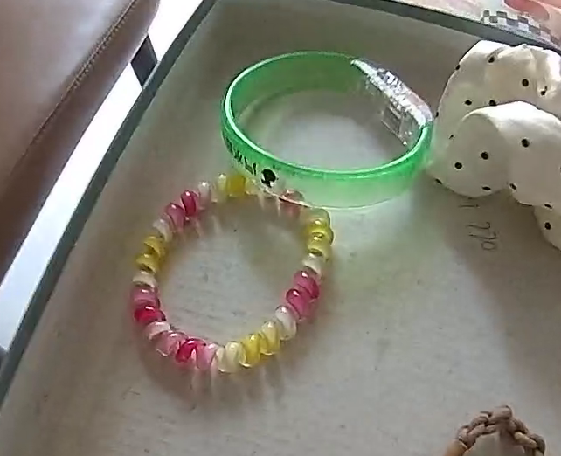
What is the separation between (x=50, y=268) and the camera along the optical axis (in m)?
0.147

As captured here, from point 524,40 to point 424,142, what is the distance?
0.074 m

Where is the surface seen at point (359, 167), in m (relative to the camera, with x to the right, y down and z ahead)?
(0.029, -0.023, 0.198)

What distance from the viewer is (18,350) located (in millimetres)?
133

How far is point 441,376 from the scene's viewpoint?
156mm

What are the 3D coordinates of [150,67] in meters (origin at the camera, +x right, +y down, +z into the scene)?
(-0.152, -0.206, 0.645)

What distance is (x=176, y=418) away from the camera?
0.150 meters

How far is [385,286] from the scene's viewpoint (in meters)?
0.172

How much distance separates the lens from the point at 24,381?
13.3 cm

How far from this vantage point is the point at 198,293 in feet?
0.566

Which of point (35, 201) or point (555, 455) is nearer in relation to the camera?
point (555, 455)

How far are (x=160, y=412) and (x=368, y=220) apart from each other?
94mm

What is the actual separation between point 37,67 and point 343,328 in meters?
0.402

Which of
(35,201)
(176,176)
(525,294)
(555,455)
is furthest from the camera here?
(35,201)

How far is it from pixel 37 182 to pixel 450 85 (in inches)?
13.10

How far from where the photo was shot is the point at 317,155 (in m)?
0.200

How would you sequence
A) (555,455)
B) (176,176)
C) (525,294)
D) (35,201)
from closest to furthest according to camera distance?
(555,455) → (525,294) → (176,176) → (35,201)

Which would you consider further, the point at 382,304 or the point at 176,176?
the point at 176,176

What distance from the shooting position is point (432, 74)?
0.704 ft

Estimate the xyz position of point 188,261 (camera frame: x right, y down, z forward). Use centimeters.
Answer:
(-3.1, 1.1, 17.9)

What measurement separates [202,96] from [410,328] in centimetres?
11.9

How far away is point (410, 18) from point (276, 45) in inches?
2.27

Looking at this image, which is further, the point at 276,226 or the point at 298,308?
the point at 276,226
